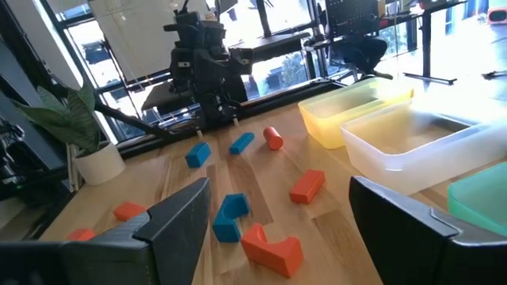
With respect to the gripper tips, the lateral displacement of the blue block near 234,208 is 0.043 m left.
For the fingertips to be even with the red cylinder, the arm must advance 0.396 m.
Looking down the gripper's axis, the fingertips are behind the blue block near 234,208 by 0.212 m.
My fingers reach the red-orange bar near 303,192 once I move 0.053 m right, 0.133 m down and 0.214 m forward.
In the camera picture, the jaws need to travel toward the blue block near 234,208 by going down.
